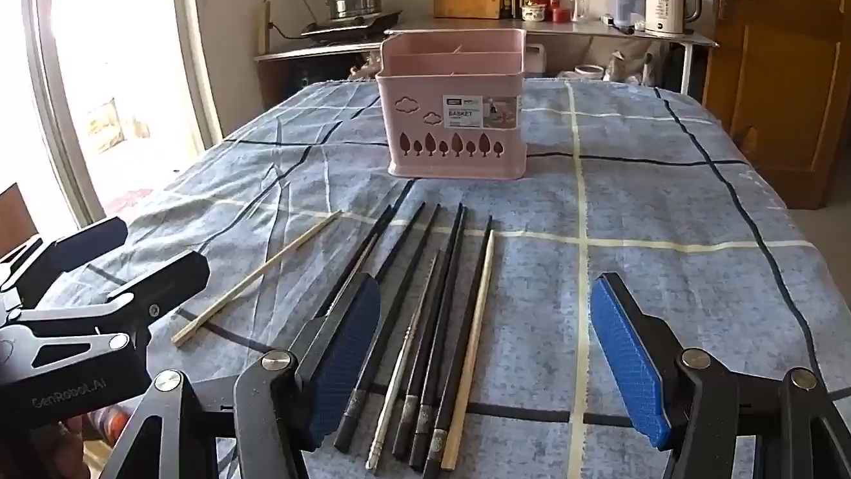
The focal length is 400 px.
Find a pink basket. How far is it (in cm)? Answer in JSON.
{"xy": [451, 85], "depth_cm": 36.9}
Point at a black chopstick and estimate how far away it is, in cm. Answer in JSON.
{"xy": [429, 395], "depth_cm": 19.1}
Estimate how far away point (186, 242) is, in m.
0.311
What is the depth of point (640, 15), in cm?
137.7
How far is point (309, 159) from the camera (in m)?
0.460
